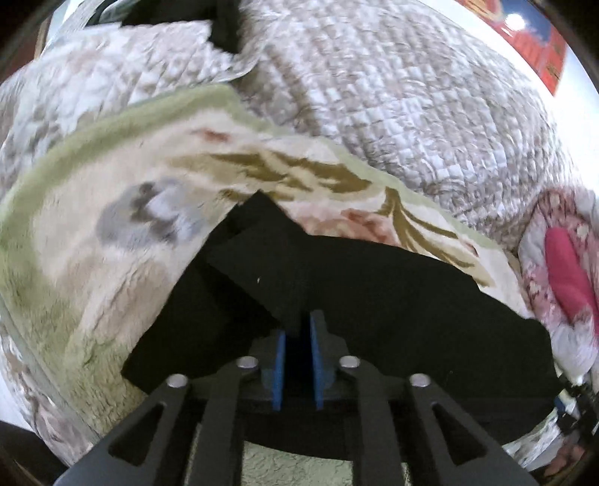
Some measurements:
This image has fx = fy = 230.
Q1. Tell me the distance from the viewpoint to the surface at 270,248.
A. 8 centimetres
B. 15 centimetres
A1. B

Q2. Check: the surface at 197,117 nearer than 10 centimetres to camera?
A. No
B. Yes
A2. A

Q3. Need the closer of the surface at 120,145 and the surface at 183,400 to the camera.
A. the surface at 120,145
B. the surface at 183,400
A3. B

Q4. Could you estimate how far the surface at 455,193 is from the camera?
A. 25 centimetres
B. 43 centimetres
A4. B

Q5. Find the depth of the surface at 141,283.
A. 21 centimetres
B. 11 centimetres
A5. B

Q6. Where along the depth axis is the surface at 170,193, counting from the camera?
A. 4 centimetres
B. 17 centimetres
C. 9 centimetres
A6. B

